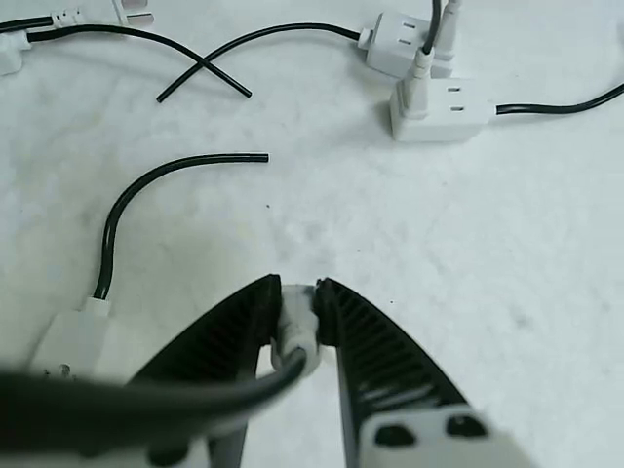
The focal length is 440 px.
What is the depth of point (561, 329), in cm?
21.8
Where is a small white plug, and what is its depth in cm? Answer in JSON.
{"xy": [18, 39], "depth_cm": 24.2}
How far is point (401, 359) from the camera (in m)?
0.098
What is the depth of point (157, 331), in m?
0.209
